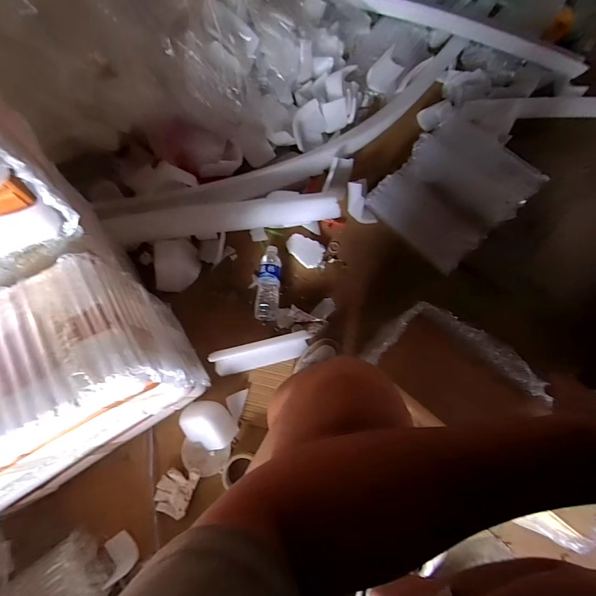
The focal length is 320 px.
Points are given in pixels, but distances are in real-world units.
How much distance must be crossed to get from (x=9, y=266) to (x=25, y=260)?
0.85 inches

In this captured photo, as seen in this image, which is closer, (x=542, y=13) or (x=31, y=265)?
(x=31, y=265)

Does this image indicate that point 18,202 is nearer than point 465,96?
Yes

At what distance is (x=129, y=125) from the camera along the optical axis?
81.0cm

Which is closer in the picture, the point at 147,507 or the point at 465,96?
the point at 147,507

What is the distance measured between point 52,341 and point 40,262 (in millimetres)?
166

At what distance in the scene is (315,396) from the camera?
1.127 feet

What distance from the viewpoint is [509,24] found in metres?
1.131

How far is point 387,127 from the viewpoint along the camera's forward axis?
3.545 ft

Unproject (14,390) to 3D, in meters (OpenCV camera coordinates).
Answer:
(-0.366, 0.119, 0.419)

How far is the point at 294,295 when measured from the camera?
92.7cm

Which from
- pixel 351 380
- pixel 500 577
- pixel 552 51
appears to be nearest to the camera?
pixel 351 380

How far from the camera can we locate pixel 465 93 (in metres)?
1.088

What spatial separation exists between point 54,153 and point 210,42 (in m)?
0.457

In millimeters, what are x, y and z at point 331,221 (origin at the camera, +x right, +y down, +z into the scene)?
(106, -238, 1013)

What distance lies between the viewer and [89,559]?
706 mm

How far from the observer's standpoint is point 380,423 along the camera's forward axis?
0.323m

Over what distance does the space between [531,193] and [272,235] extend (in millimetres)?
697

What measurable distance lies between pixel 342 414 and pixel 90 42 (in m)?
0.909

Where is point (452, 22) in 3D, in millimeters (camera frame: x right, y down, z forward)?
(547, -974, 1148)

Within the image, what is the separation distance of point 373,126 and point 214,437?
3.383 ft

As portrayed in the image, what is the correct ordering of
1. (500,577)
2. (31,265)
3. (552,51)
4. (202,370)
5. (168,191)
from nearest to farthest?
(500,577), (31,265), (202,370), (168,191), (552,51)

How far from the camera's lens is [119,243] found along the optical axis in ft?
2.956
